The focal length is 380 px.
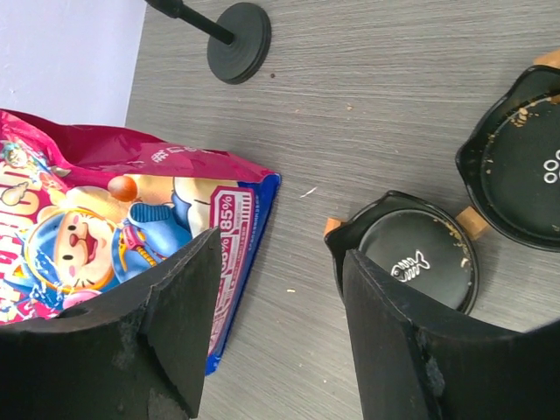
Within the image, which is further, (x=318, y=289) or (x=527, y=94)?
(x=318, y=289)

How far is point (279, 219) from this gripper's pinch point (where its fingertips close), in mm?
325

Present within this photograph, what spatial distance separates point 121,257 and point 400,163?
288 mm

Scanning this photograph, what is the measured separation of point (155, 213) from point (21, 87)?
45.1 centimetres

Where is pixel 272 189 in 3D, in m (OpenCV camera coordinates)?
(-0.009, -0.025, 0.470)

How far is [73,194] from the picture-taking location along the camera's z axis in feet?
1.063

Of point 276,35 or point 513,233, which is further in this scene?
point 276,35

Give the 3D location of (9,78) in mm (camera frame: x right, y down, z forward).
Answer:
(-433, -211, 605)

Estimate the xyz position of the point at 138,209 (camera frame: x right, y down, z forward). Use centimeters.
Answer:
(-13.0, 0.0, 34.9)

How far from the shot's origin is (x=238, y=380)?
50.1cm

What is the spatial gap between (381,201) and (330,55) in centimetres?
20.7

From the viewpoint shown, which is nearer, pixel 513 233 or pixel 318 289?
pixel 513 233

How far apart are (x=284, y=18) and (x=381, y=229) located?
1.002ft

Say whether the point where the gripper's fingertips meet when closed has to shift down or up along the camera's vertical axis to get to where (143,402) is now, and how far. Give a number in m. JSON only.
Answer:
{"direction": "down", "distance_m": 0.021}

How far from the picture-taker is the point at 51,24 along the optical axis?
2.058 feet

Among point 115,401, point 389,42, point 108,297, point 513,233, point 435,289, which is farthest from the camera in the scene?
point 389,42

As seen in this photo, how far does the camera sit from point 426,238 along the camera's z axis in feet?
1.119

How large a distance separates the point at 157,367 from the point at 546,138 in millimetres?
325

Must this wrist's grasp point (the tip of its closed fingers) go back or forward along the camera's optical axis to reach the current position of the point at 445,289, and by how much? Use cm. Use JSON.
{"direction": "forward", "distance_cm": 17.9}

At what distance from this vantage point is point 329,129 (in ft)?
1.435

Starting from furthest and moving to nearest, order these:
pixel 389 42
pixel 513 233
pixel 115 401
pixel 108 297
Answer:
pixel 389 42 > pixel 513 233 > pixel 108 297 > pixel 115 401

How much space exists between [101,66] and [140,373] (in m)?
0.764

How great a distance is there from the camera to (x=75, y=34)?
65.9 centimetres

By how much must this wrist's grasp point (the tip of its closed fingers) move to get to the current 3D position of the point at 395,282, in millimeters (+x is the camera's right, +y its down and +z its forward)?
(34, 3, -44)

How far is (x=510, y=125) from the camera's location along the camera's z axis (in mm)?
303

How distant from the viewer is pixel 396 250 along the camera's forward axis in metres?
0.357

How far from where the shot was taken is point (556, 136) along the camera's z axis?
11.23 inches
